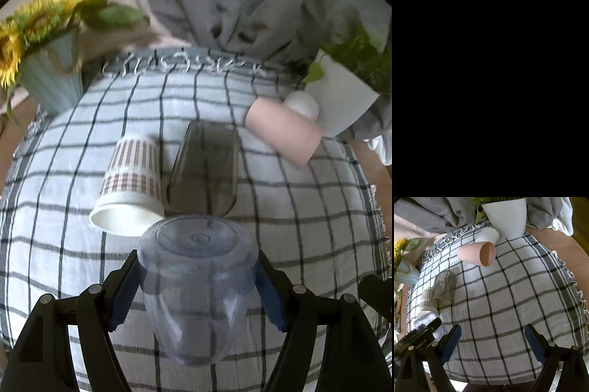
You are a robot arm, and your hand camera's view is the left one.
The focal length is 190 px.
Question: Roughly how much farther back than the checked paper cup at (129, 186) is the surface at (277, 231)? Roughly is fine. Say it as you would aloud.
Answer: Six centimetres.

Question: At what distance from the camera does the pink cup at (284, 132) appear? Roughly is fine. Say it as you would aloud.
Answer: Twenty-two centimetres.

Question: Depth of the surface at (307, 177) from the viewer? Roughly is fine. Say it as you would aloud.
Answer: Twenty-five centimetres.

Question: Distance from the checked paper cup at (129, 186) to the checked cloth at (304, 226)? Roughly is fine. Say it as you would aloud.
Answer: Twenty-one centimetres.

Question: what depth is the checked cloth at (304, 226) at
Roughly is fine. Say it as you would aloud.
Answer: Twenty-one centimetres.

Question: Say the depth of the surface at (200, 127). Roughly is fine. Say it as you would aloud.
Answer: Twenty-seven centimetres.

